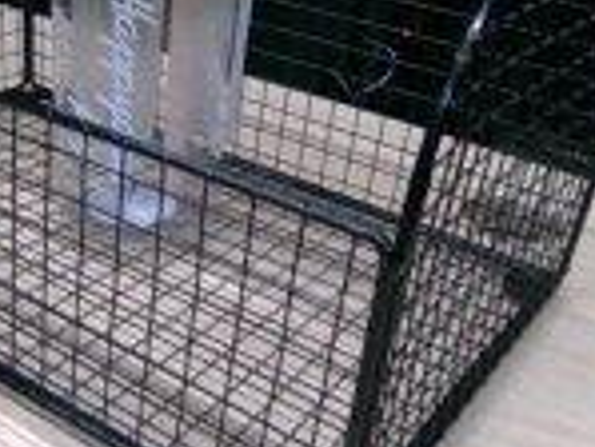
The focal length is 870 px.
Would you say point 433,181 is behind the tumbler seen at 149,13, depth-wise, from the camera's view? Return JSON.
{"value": false}

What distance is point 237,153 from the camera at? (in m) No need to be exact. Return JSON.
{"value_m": 0.48}

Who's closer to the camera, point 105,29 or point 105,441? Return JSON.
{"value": "point 105,441"}

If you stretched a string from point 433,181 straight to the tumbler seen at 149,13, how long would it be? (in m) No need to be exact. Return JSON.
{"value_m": 0.16}

